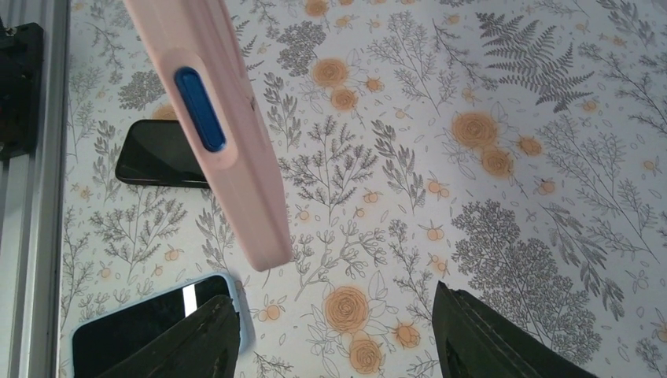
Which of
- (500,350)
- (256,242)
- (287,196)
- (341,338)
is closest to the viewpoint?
(500,350)

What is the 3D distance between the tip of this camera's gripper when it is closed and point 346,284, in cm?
21.6

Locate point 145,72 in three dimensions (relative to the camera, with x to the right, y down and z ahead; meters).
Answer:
(-0.235, -0.149, 0.417)

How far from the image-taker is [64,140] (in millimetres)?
391

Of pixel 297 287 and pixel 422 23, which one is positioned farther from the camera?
pixel 422 23

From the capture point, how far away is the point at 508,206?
318 millimetres

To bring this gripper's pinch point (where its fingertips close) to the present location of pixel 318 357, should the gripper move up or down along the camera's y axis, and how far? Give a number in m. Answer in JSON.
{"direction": "down", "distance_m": 0.106}

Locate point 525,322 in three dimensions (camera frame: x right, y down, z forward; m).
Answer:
(0.160, 0.110, 0.282)

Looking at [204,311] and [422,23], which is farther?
[422,23]

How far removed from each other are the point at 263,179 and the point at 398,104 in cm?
30.6

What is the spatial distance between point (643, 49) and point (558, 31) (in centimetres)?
8.7

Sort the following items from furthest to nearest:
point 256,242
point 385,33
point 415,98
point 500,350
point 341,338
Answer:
point 385,33, point 415,98, point 341,338, point 256,242, point 500,350

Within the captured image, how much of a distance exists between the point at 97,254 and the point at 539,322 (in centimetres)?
41.7

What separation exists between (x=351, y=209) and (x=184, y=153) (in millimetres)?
188

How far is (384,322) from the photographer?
0.292 metres

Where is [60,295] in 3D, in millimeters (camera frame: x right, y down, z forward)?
(-268, 101, 326)

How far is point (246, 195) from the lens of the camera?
8.3 cm

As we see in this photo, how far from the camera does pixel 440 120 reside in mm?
357

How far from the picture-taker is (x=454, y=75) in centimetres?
37.5

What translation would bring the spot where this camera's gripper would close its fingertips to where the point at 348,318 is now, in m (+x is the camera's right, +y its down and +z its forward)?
(0.010, 0.077, 0.200)

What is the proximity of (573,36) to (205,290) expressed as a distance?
1.560ft

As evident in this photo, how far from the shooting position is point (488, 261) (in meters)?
0.302

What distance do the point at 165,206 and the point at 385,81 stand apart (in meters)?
0.273

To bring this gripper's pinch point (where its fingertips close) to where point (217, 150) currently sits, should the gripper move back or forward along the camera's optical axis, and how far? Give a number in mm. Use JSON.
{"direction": "back", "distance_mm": 18}

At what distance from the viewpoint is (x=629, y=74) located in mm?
356

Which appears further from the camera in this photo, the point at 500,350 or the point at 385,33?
the point at 385,33

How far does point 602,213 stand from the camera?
307 millimetres
